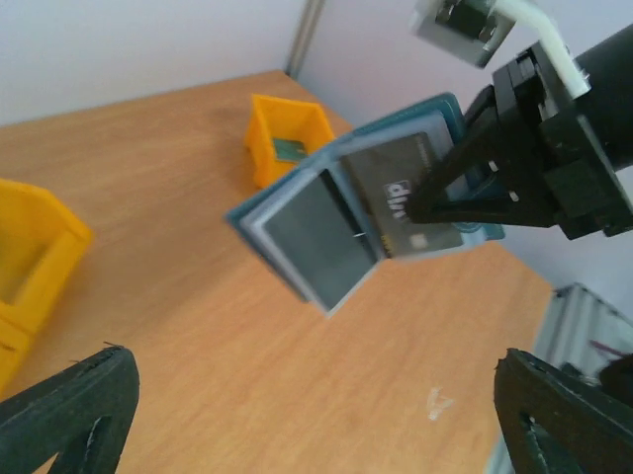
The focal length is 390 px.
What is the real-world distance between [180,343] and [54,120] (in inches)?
14.62

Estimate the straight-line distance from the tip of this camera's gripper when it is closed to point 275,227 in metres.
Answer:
0.132

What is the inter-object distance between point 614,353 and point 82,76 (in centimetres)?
90.4

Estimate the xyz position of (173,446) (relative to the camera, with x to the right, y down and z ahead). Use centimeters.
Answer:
(-12.2, 18.5, 33.4)

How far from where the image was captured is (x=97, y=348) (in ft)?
1.190

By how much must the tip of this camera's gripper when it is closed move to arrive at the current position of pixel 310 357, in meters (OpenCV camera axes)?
(-0.004, 0.105, 0.337)

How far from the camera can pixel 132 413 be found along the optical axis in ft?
0.305

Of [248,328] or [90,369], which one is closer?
[90,369]

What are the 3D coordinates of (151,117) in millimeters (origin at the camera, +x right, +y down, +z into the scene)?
(-252, -183, 600)

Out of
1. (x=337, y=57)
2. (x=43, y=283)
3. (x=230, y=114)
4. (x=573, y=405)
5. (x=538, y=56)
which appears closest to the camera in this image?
(x=573, y=405)

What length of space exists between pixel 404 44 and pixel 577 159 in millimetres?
645

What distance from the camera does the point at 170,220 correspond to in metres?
0.486

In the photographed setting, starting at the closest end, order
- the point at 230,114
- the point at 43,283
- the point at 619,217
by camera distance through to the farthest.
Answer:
the point at 619,217 < the point at 43,283 < the point at 230,114

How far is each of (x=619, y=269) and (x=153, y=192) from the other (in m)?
0.758

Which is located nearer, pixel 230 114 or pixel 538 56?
pixel 538 56

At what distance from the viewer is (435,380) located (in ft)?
1.536

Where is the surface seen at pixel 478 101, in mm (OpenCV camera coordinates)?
(87, -71, 204)

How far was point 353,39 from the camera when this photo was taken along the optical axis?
2.489ft

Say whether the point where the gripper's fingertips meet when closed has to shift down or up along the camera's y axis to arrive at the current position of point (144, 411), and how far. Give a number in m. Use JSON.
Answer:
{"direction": "down", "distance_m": 0.125}

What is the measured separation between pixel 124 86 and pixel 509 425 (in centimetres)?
66.0

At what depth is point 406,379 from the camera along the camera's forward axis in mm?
456

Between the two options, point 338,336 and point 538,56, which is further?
point 338,336

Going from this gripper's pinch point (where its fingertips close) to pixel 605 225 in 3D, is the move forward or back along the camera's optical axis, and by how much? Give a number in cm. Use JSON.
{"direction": "forward", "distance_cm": 6.6}

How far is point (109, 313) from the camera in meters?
0.387

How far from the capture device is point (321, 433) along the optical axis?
1.258 feet

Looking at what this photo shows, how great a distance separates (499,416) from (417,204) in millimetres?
147

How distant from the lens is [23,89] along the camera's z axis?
482 mm
